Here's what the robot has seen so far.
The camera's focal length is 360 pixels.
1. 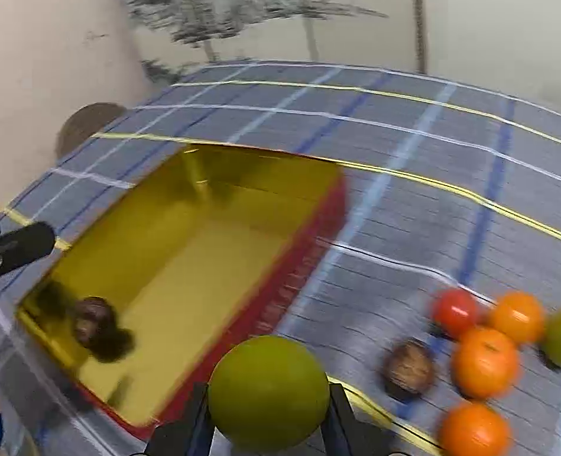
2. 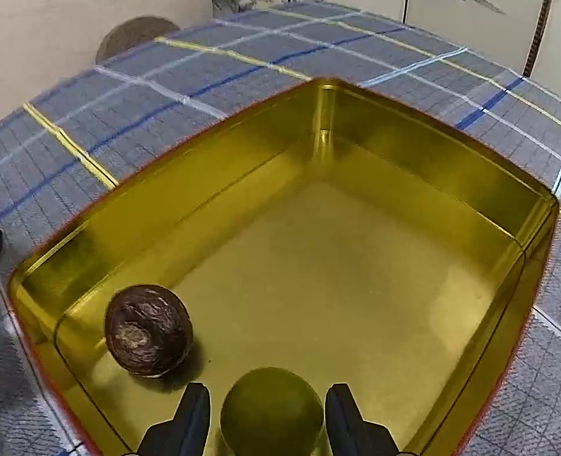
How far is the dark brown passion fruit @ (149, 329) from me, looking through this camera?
134 mm
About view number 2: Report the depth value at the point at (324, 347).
156 mm
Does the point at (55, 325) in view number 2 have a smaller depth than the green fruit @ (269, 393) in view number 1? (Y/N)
N
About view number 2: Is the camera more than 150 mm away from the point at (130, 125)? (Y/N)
Y
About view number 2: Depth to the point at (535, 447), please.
113 mm
